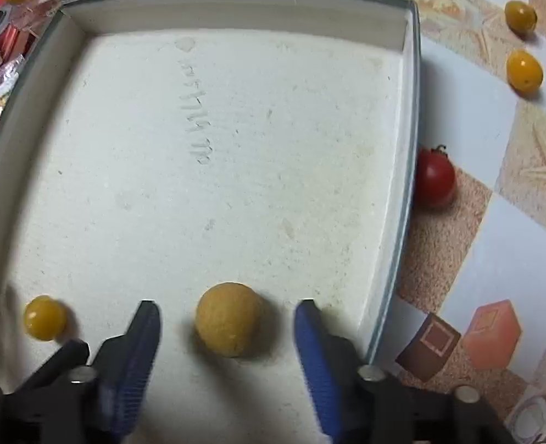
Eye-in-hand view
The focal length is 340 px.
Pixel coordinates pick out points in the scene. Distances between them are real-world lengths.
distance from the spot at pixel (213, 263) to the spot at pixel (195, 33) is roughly 13 cm
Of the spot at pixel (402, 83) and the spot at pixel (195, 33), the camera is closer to the spot at pixel (402, 83).
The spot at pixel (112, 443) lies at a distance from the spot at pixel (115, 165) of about 13 cm.
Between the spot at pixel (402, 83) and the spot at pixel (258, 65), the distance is 7 cm.
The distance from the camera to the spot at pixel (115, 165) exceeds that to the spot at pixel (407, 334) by 3 cm.
